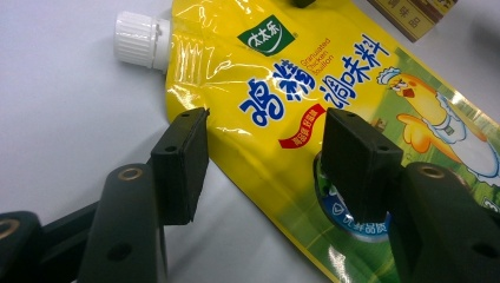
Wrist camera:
the white cap near <140, 31> physical width: 2 cm.
distance from camera to the white cap near <140, 31>: 10 cm.
